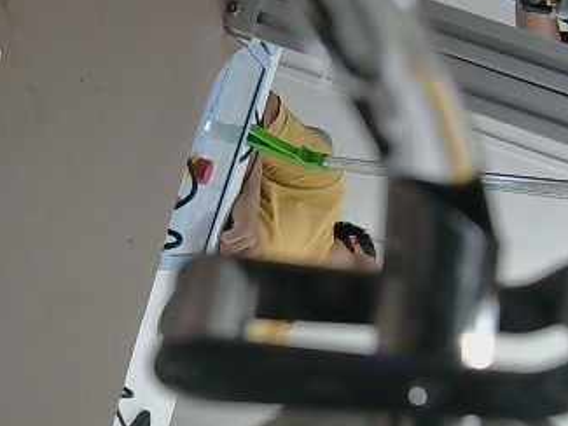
Operator: Find the distance between the point at (306, 23) and the point at (500, 402).
A. 0.07 m
B. 0.04 m
C. 0.02 m
Robot: A. 0.07 m
Operator: Estimate how far the point at (242, 130) lies from the point at (222, 182) in the physical scene.
A. 0.08 m
B. 0.05 m
C. 0.13 m
Robot: A. 0.08 m
Operator: Along the viewing direction, how far away is the point at (222, 182)?
A. 1.08 m
B. 0.68 m
Robot: A. 1.08 m
Operator: Give me the range from the camera to the point at (70, 219).
A. 0.45 m
B. 0.92 m
Robot: A. 0.45 m
Operator: At what distance from the camera does the point at (306, 23) appear?
A. 0.01 m
B. 0.03 m
C. 0.06 m
D. 0.12 m
Robot: D. 0.12 m
Operator: camera to the point at (500, 402) distance pls
A. 0.09 m
B. 0.13 m
C. 0.19 m
Robot: B. 0.13 m
